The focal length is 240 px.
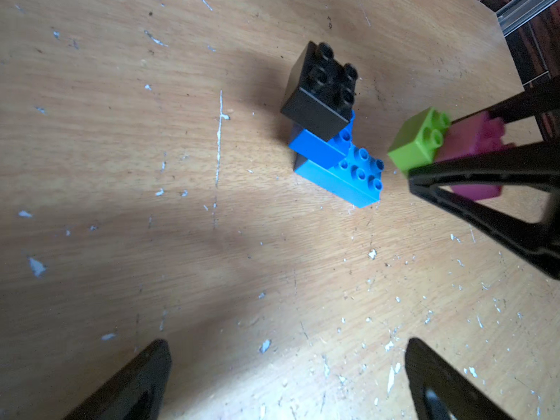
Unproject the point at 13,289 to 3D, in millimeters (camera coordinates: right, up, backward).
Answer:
(-103, -29, -93)

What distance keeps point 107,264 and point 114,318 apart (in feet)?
0.073

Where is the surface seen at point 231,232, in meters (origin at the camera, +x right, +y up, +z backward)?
(-0.027, -0.012, -0.139)

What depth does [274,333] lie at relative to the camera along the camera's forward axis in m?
0.137

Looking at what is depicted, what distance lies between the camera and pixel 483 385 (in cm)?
21.5

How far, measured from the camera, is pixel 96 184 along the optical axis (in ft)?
0.374

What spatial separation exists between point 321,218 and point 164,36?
146 millimetres

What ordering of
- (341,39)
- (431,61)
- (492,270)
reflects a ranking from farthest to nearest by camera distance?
(431,61) → (492,270) → (341,39)

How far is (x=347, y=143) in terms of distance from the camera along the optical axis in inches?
5.70

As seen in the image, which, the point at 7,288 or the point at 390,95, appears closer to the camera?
the point at 7,288

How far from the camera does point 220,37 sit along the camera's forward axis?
0.545ft

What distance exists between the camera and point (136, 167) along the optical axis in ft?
0.405

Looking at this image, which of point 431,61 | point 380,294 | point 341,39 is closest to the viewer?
point 380,294

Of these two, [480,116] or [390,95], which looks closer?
[480,116]

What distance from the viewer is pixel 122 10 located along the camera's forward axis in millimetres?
138

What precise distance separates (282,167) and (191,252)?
0.079m

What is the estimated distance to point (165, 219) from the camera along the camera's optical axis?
0.407 ft

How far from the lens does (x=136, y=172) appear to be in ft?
0.404

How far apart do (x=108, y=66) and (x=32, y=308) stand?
0.367ft

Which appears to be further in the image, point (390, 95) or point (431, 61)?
point (431, 61)

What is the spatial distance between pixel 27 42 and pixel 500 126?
23.6cm

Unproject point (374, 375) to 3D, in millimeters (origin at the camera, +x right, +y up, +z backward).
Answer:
(64, -105, -162)

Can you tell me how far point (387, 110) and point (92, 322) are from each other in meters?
0.272
